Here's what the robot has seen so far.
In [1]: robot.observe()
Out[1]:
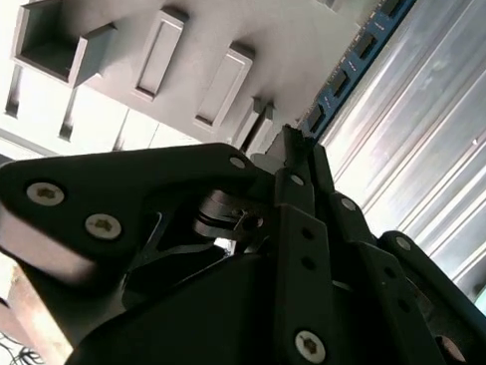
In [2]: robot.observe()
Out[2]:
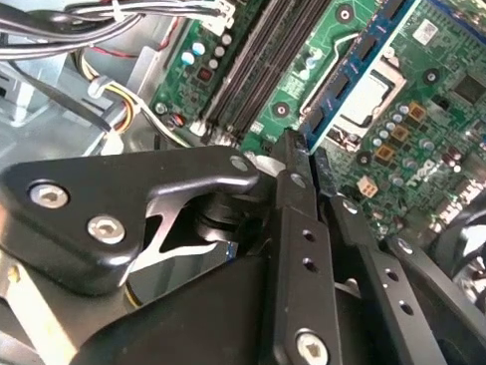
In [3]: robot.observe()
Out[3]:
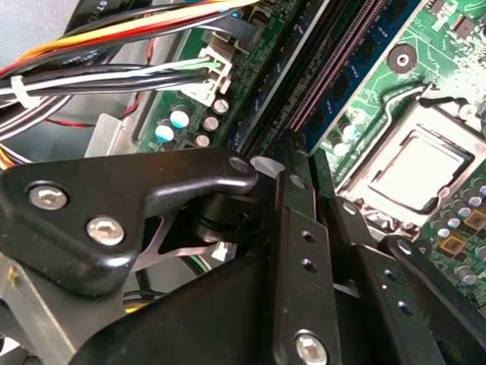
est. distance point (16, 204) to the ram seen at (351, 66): 12.5 centimeters.
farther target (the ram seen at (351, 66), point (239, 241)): The ram seen at (351, 66).
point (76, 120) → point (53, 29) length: 4.1 centimeters.
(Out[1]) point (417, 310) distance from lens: 8.4 centimeters.
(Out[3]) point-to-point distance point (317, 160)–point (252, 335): 9.2 centimeters.
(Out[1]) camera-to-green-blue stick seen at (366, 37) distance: 15.3 centimeters.
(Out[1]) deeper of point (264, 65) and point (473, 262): Point (473, 262).
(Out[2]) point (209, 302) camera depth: 7.5 centimeters.
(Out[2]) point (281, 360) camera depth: 6.1 centimeters.
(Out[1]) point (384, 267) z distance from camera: 9.5 centimeters.
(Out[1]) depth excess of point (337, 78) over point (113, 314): 8.4 centimeters.
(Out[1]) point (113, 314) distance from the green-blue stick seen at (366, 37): 13.5 centimeters.
